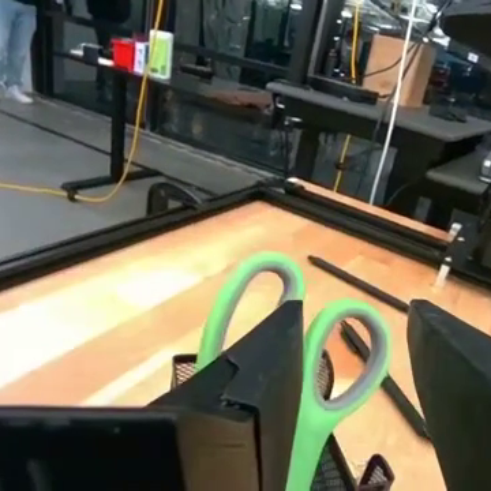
Say the move that gets the fingers lined up with the green-handled scissors at pixel (x=322, y=413). (Unit: centimeters) Return JSON. Count right and up as positive. -> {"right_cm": -0.4, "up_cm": -6.2}
i need the depth for the green-handled scissors at pixel (x=322, y=413)
(Unit: centimeters) Return JSON. -> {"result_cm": 16.9}
